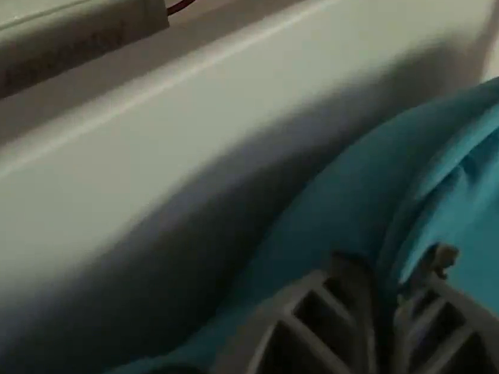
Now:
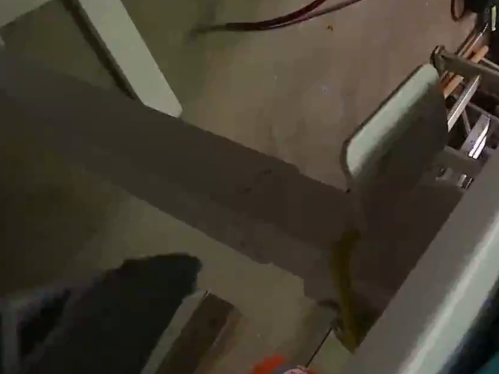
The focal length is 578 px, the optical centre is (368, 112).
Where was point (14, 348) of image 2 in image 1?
on the gripper
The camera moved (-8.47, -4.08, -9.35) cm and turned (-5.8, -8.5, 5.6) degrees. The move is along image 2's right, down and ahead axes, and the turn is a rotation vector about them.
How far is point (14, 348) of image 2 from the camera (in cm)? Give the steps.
Match in image 1: it moves with the camera, so can't triangulate
Depth by eye: about 7.4 cm
